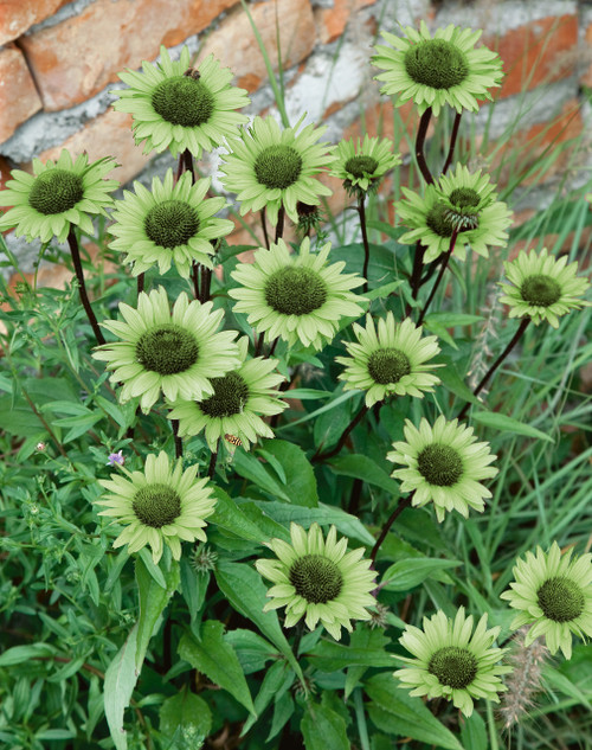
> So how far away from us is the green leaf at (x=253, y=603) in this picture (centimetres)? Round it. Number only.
94
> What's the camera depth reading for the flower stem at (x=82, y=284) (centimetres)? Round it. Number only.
94
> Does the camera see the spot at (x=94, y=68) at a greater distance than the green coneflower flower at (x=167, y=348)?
Yes
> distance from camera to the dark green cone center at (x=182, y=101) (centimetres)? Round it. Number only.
91
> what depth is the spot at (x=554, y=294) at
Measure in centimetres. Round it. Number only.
103
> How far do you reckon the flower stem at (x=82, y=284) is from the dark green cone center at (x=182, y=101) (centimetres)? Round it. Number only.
15
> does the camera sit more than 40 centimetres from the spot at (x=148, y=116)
Yes
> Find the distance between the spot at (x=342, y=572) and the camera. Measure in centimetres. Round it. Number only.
89
